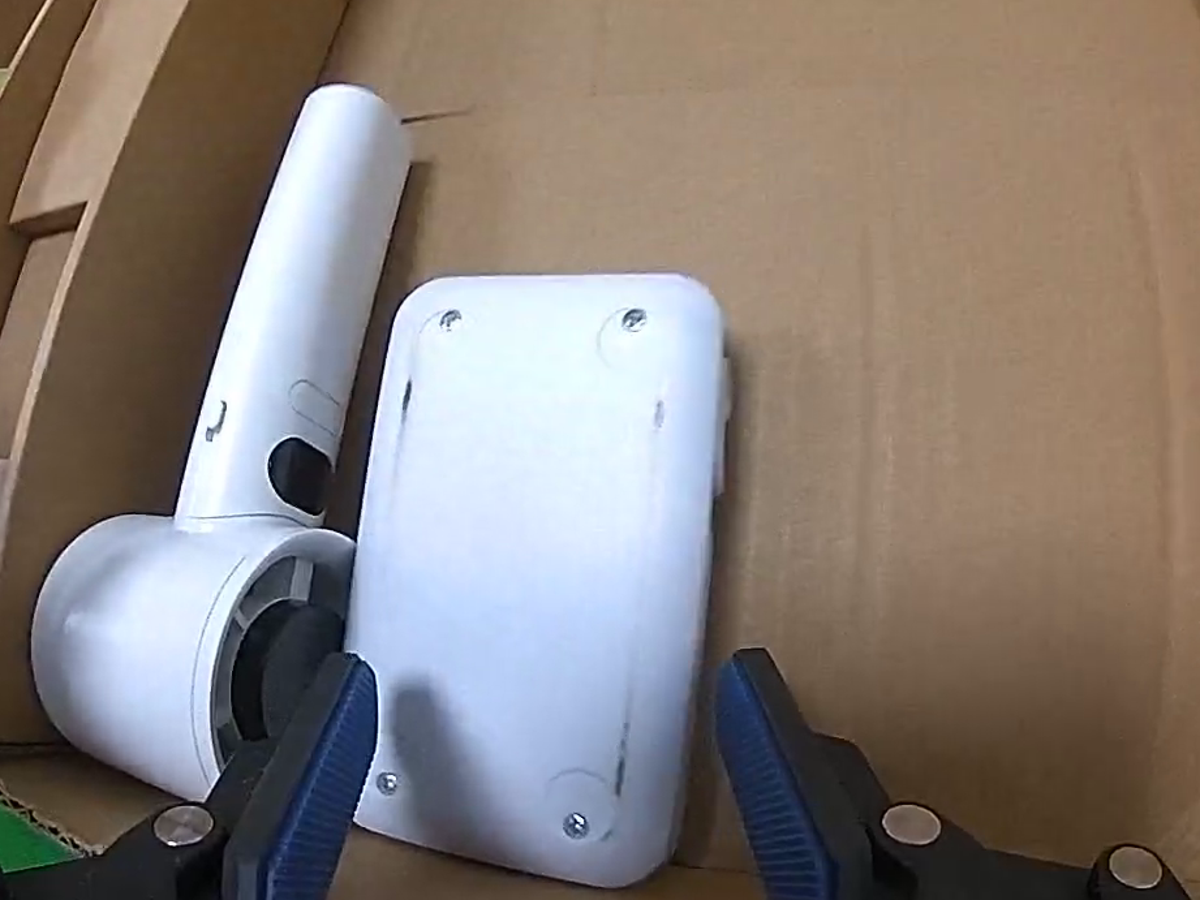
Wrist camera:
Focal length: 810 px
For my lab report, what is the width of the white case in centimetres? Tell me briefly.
That'd be about 5.8 centimetres.

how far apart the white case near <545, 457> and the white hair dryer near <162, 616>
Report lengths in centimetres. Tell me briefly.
approx 6.9 centimetres

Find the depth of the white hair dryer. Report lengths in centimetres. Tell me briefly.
It's roughly 12.2 centimetres from the lens.

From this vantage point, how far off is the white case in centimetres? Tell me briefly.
It's 12.8 centimetres away.

